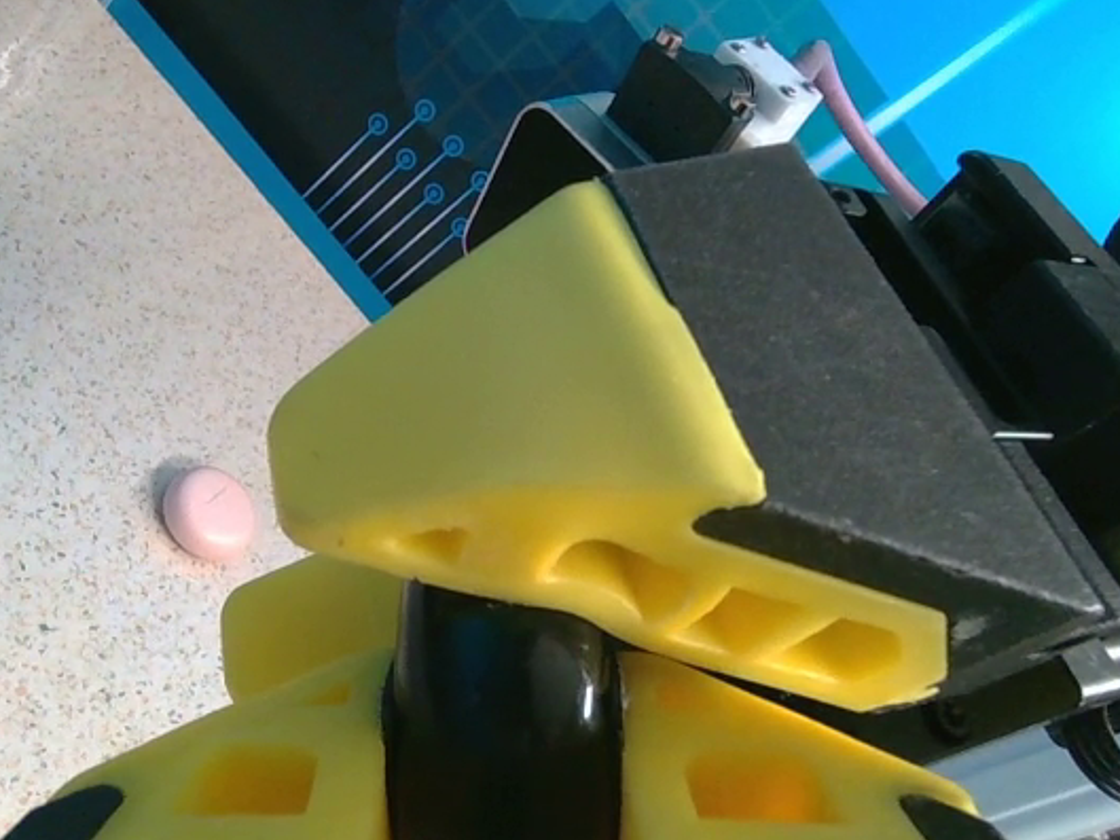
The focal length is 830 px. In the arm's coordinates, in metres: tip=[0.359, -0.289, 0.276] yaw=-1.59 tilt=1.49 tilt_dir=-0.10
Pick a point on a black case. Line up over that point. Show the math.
Black case: at (500, 709)
Spot straight below the gripper: (506, 701)
Gap right in the picture ~ -0.015 m
Gap up in the picture ~ -0.016 m
Picture right, in the arm's axes = (cos(yaw), sin(yaw)) = (cos(-1.59), sin(-1.59)) = (-0.019, -1.000)
Picture up, in the arm's axes = (-sin(yaw), cos(yaw)) = (1.000, -0.019)
Move = gap right * picture right + gap up * picture up = -0.015 * (-0.019, -1.000) + (-0.016) * (1.000, -0.019) = (-0.016, 0.015) m
New position = tip + move = (0.359, -0.289) + (-0.016, 0.015) = (0.343, -0.274) m
Distance to move = sqrt((-0.016)**2 + 0.015**2) = 0.022 m
Lined up before the move (within 0.02 m)? 0.022 >= 0.02, so no
